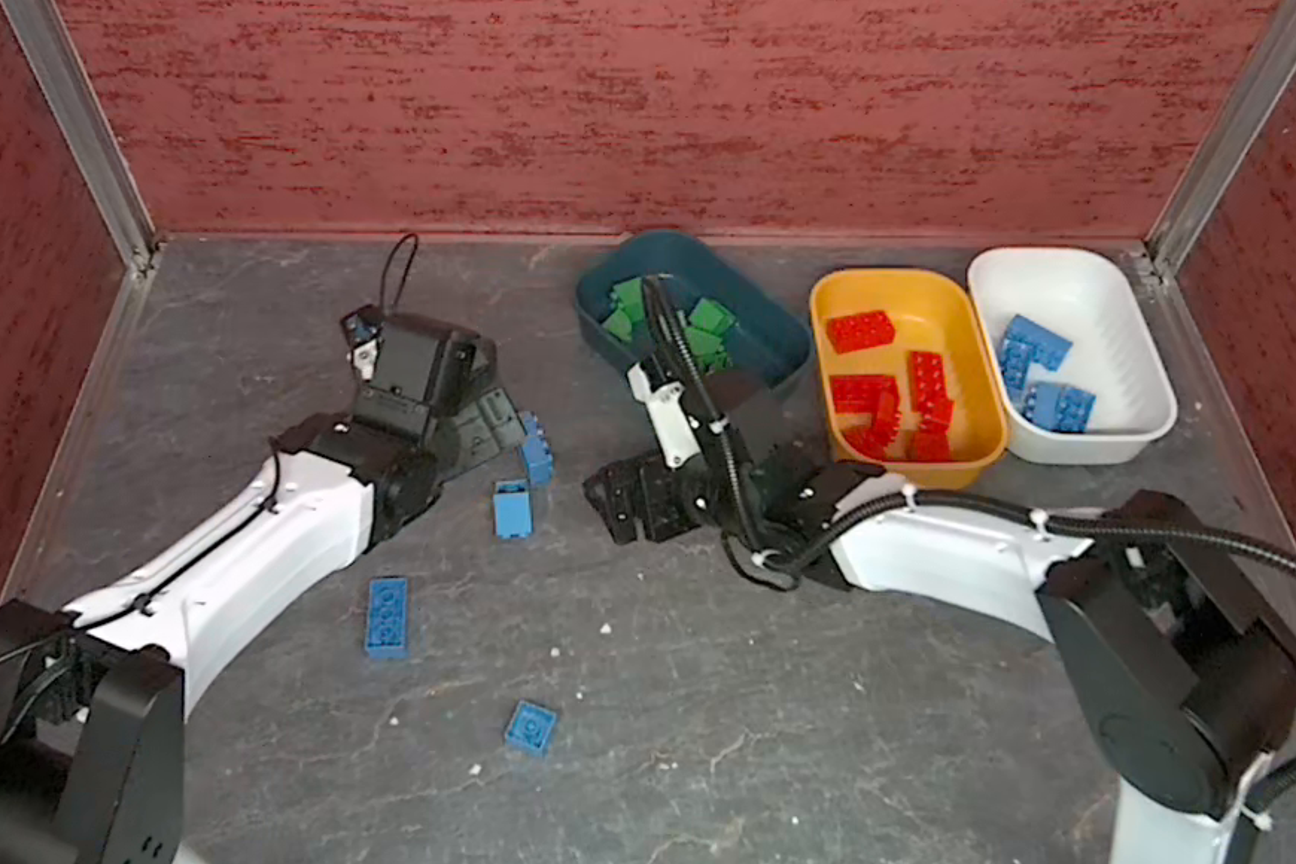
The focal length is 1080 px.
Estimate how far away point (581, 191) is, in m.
1.219
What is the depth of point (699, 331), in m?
1.120
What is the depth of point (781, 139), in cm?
115.3
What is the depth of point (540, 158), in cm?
118.1
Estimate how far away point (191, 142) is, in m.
1.176
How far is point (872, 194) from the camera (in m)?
1.218
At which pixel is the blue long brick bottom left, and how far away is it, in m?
(531, 726), 0.875 m
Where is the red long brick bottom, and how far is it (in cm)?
(866, 331), 112.7 cm
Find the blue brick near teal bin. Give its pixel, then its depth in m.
(389, 601), 0.940 m
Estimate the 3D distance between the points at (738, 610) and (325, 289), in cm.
57.8
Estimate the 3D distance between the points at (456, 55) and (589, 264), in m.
0.262
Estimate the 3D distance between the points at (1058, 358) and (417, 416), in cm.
71.7
